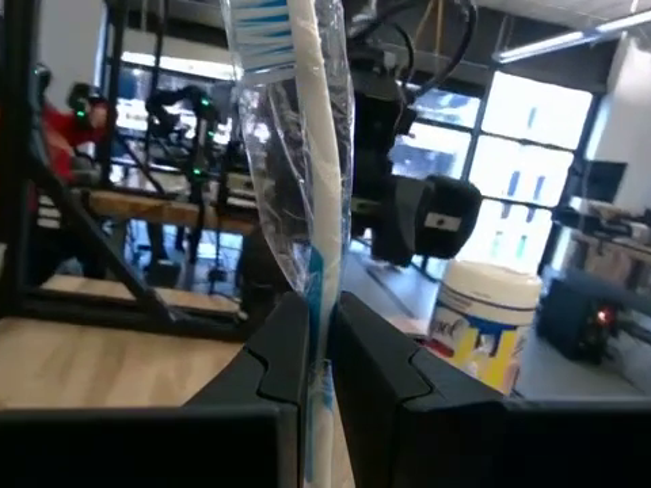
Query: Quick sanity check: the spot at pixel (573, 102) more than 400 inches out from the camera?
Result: no
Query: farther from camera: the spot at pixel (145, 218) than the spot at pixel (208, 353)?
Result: yes
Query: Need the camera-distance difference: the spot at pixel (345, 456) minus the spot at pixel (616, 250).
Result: -116.5 inches, approximately.
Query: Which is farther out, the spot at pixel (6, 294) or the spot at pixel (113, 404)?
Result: The spot at pixel (6, 294) is deeper.
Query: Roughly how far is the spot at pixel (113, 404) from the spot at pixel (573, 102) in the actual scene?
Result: 210.7 inches
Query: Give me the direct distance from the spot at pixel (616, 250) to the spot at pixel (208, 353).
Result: Somewhere around 142.8 inches.
